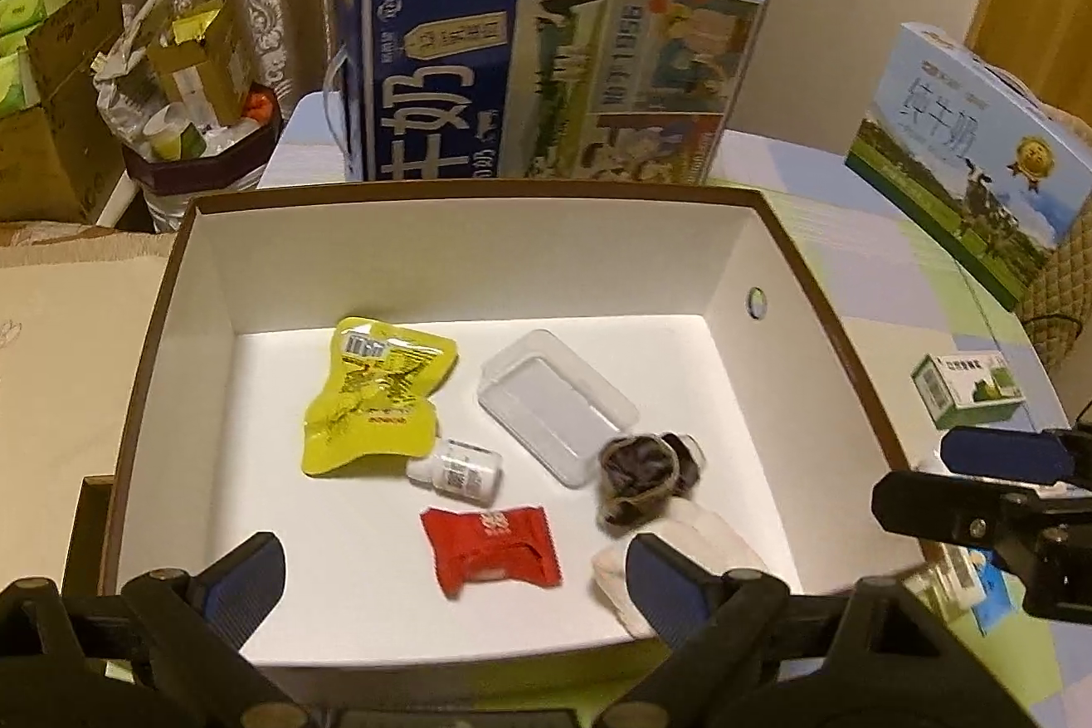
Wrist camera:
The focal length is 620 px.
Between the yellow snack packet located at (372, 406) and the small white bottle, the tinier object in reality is the small white bottle.
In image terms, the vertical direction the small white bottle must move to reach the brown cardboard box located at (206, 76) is up.
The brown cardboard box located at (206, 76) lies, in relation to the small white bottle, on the left side of it in the image.
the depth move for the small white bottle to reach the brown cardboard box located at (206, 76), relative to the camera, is farther
